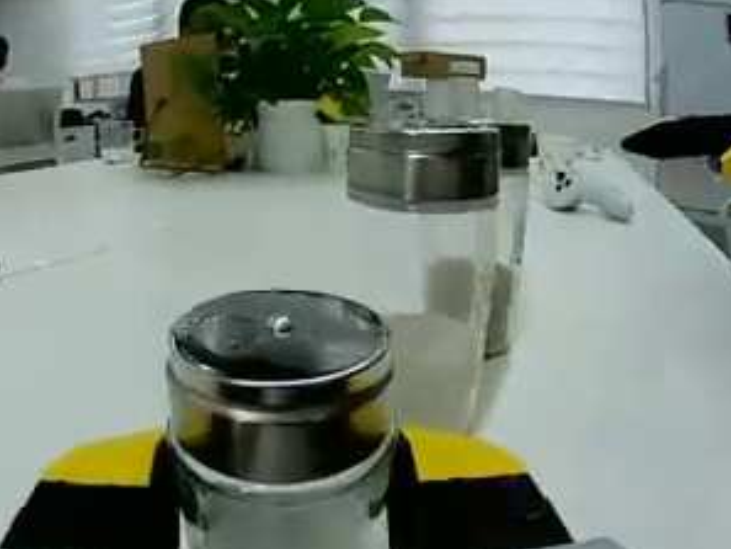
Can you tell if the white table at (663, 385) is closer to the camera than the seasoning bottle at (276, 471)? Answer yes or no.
no
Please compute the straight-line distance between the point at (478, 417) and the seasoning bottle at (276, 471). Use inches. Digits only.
5.9
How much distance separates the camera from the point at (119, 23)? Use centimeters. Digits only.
306.9
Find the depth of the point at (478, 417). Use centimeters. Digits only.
22.0
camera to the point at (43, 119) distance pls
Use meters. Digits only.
2.091
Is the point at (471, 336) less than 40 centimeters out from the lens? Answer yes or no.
yes
